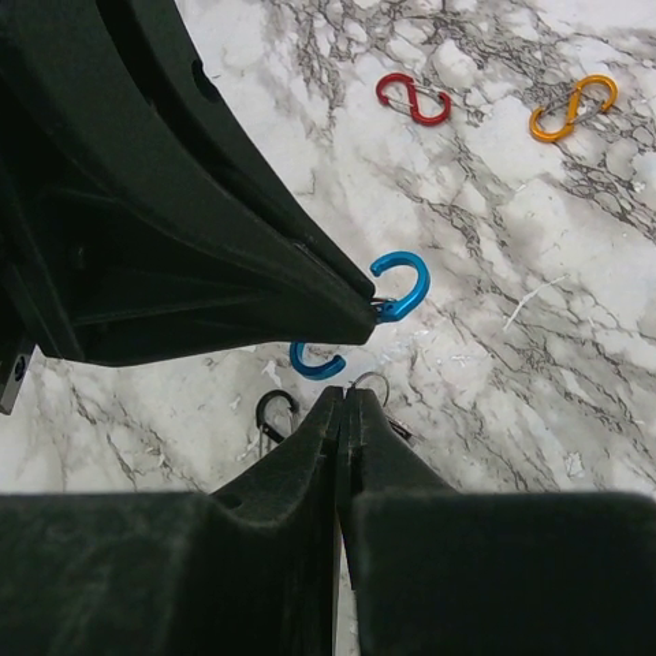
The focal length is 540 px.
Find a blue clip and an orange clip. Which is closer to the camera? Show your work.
Blue clip: pixel (391, 310), depth ≈ 16.0 cm
Orange clip: pixel (540, 135), depth ≈ 29.4 cm
Comparison: 16.0 < 29.4
Closer to the camera: blue clip
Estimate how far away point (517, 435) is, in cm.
25.3
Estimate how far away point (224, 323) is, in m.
0.15
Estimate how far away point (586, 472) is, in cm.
24.1
